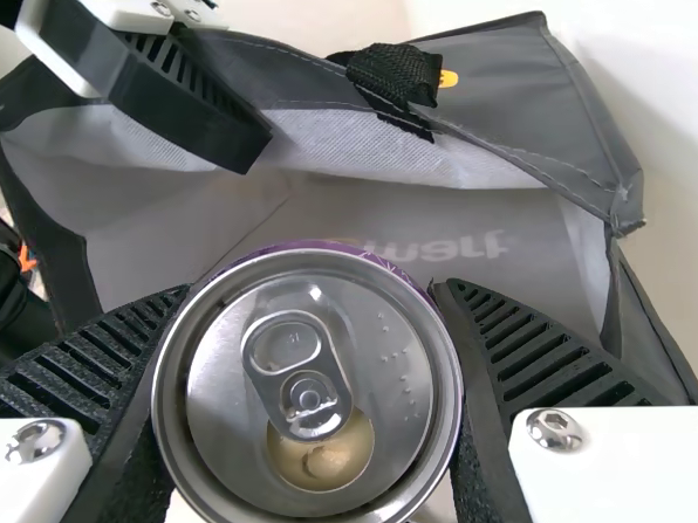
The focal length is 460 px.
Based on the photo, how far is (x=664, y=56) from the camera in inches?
14.59

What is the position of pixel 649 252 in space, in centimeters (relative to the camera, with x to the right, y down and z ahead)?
(25.0, -0.8, 37.6)

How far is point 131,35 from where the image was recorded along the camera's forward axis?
0.569 ft

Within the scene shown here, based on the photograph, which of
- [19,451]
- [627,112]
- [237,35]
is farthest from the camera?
[627,112]

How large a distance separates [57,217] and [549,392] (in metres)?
0.22

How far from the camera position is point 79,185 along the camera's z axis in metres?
0.22

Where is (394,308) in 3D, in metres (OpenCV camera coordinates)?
(0.008, 0.009, 0.086)

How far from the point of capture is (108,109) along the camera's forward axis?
0.20m

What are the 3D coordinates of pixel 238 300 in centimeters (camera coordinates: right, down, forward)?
(-2.1, 0.7, 8.6)

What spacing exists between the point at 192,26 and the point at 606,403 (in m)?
0.21

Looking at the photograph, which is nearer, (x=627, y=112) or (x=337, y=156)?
(x=337, y=156)

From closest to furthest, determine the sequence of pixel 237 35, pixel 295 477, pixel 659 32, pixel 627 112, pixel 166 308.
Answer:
1. pixel 295 477
2. pixel 166 308
3. pixel 237 35
4. pixel 659 32
5. pixel 627 112

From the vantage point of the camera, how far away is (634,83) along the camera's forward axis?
16.25 inches

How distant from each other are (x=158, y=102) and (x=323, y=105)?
66 mm

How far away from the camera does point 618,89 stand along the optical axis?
1.419ft

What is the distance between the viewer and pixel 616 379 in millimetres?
76

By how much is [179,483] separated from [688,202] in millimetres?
464

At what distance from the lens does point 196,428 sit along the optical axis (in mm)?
83

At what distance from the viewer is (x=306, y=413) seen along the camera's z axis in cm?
8.0

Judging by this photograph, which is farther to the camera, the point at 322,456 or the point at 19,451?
the point at 322,456

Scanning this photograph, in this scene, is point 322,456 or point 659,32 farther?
point 659,32

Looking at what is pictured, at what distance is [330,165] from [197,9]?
0.10 meters

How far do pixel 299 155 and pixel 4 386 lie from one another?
154mm
